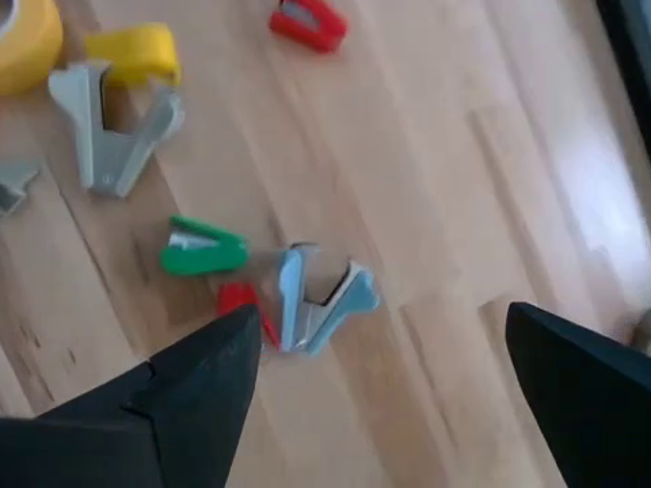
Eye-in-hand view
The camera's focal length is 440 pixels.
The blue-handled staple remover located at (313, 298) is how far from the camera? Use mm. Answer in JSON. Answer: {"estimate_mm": 233}
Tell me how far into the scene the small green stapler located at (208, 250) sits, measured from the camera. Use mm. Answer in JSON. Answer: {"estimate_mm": 207}
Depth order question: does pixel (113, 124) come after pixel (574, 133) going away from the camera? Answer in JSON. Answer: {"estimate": false}
